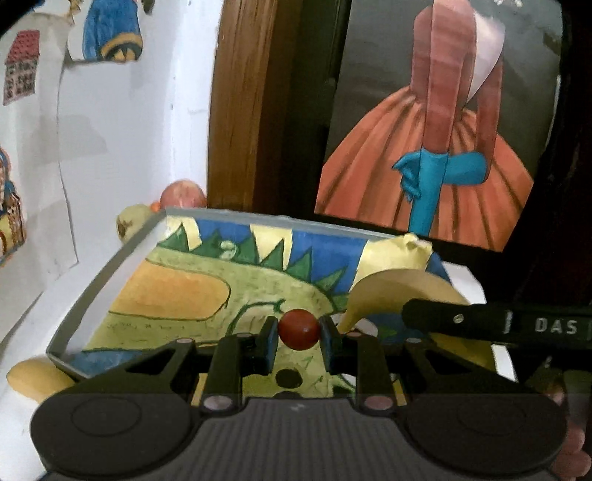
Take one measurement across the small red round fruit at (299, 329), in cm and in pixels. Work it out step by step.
Real span ≈ 2.2 cm
Edges: (299, 309), (299, 350)
Span in pixels = 350 − 309 = 41 px
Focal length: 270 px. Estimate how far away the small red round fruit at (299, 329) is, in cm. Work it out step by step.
Depth = focal length × real span / span in pixels = 270 × 2.2 / 41 = 14.5 cm
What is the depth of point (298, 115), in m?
0.54
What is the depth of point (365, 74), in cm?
47.0
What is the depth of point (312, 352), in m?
0.22
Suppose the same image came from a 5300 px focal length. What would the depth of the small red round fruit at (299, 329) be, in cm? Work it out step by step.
Depth = focal length × real span / span in pixels = 5300 × 2.2 / 41 = 284.4 cm
